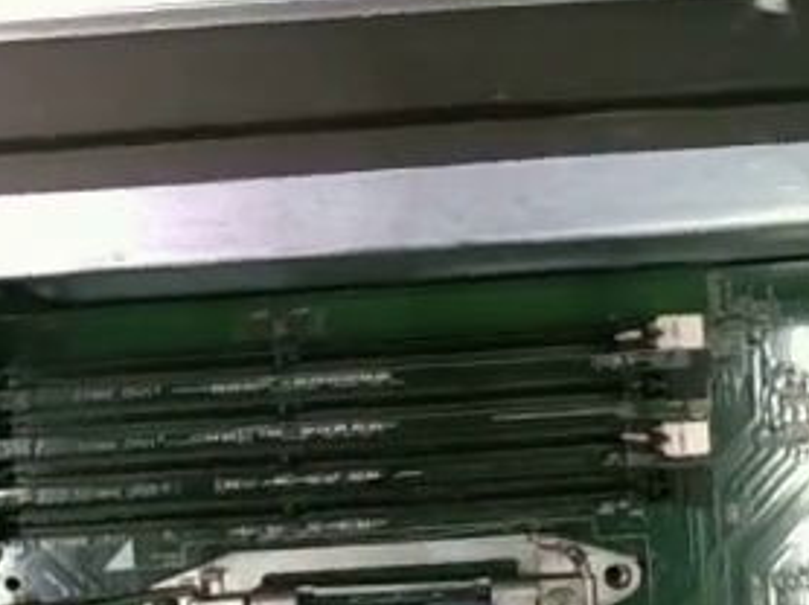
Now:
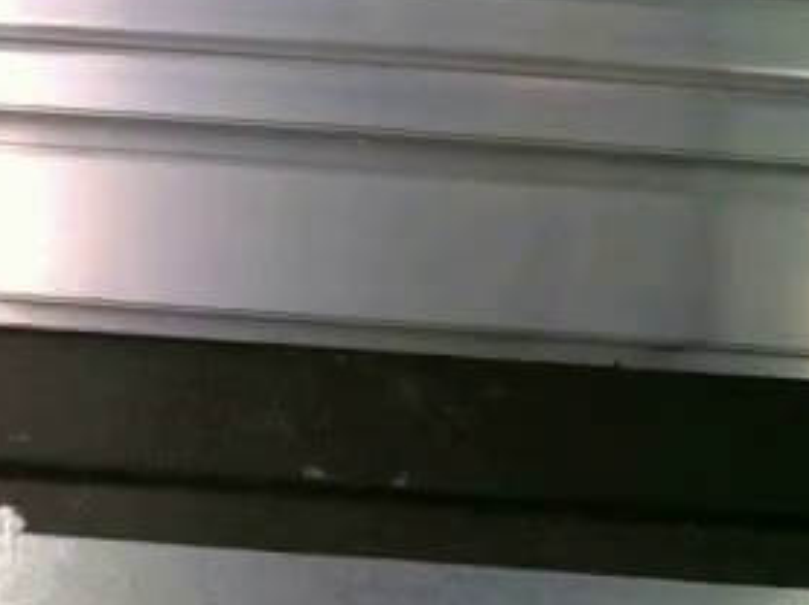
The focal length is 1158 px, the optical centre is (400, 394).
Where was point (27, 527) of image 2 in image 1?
out of view
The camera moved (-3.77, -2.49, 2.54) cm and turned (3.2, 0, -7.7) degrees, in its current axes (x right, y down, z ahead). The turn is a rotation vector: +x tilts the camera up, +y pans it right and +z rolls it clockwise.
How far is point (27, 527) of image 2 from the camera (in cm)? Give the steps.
In image 1: out of view, so can't triangulate
Depth ~ 6.7 cm
